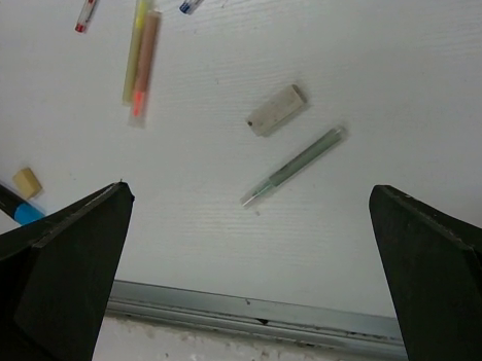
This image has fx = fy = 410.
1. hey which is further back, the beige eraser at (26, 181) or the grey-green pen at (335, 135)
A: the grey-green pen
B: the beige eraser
B
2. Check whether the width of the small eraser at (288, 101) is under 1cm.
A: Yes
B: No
B
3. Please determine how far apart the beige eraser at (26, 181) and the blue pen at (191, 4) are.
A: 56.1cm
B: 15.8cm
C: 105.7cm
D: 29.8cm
D
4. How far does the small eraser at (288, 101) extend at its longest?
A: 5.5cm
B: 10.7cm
A
